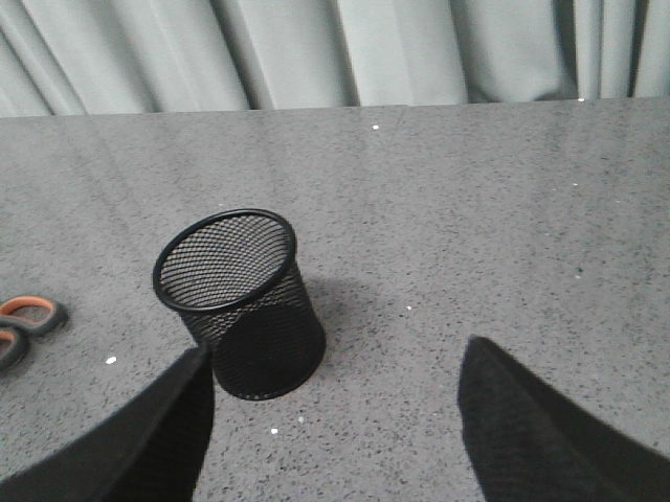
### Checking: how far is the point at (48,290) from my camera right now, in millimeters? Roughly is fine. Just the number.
469

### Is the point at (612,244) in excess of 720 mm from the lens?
no

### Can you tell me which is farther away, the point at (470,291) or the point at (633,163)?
point at (633,163)

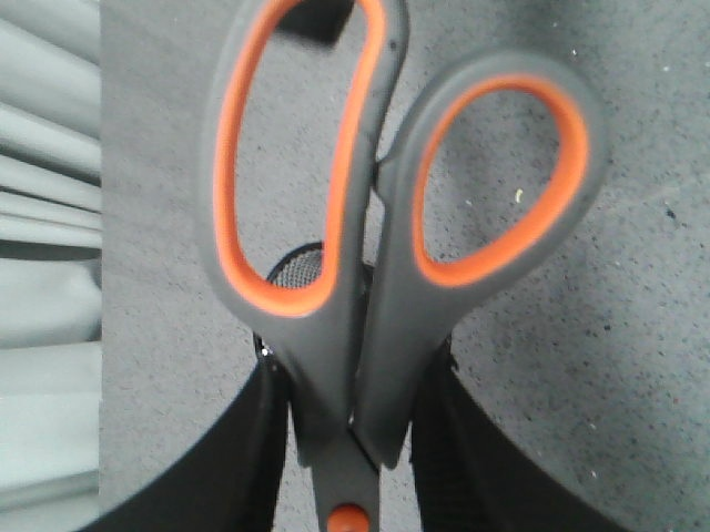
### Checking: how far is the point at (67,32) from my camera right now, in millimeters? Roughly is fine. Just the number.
710

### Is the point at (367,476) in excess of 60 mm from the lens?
yes

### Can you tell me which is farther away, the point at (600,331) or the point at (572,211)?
point at (600,331)

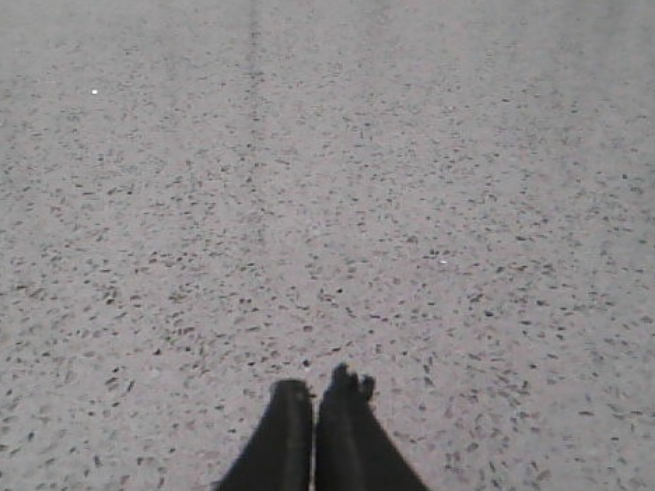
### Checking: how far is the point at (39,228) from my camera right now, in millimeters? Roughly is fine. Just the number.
238

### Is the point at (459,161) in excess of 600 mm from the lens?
no

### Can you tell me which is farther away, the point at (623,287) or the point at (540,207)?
point at (540,207)

